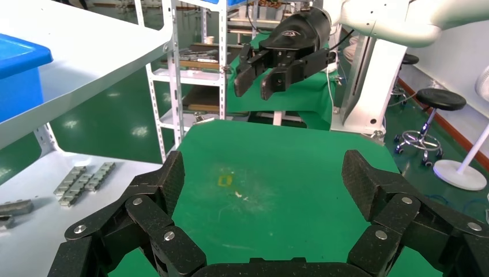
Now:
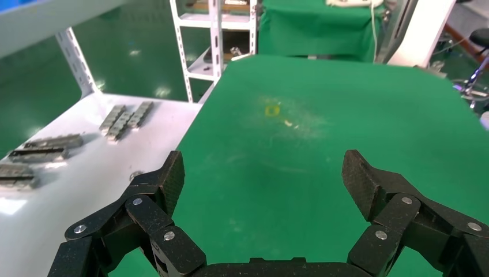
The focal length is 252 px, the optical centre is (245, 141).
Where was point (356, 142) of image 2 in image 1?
[299, 215]
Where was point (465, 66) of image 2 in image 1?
[418, 117]
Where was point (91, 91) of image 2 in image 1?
[53, 149]
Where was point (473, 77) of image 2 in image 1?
[424, 127]
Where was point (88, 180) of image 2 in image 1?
[31, 253]
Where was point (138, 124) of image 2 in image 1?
[95, 188]
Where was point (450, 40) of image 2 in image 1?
[404, 94]
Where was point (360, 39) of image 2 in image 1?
[319, 98]
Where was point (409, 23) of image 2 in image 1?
[363, 83]
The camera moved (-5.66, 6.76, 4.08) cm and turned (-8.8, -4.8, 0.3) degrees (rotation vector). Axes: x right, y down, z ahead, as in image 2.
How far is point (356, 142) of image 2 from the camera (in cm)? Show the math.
Same point in image 1: (299, 215)
Lens distortion: small
With the camera's turn undone = (299, 215) rotated by (8.8, 4.8, -0.3) degrees = (320, 175)
Parallax in x = 320 - 356 = -36 px
Pixels from centre = 320 - 245 = 75 px
Depth = (focal length * move right - pixels from centre * move ahead) / parallax = (252 * (-5.66) - 75 * 4.08) / (-36) = (-1426.32 - 306) / (-36) = -1732.32 / (-36) = 48.1 cm
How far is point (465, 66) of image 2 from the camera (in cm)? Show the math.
Same point in image 1: (418, 117)
Lens distortion: small
With the camera's turn undone = (418, 117) rotated by (8.8, 4.8, -0.3) degrees = (456, 73)
Parallax in x = 456 - 465 = -9 px, too small to triangulate
Depth: about 259.4 cm
